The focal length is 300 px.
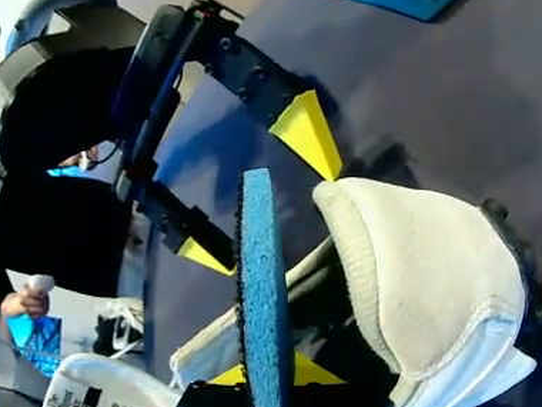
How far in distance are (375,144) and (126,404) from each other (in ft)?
0.767

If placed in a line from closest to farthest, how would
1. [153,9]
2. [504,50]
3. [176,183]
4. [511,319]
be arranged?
1. [511,319]
2. [504,50]
3. [176,183]
4. [153,9]

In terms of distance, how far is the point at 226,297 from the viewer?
30.5 cm

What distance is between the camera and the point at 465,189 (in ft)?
0.480

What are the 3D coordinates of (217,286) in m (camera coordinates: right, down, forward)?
(-0.061, 0.093, 0.327)

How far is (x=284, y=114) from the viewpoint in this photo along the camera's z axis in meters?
0.138

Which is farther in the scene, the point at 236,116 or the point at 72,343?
the point at 72,343

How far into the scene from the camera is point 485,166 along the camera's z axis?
0.139 metres

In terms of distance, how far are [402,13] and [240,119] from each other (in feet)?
0.889

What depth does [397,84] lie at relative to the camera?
21.2 centimetres

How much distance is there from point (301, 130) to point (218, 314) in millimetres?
238

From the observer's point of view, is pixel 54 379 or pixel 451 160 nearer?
pixel 54 379

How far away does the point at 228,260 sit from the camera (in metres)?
0.181

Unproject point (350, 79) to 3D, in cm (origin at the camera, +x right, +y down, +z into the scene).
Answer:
(7.3, -11.9, 26.0)

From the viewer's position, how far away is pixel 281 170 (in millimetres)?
300

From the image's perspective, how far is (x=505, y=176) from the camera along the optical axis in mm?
127

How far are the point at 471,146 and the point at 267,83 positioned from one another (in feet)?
0.405
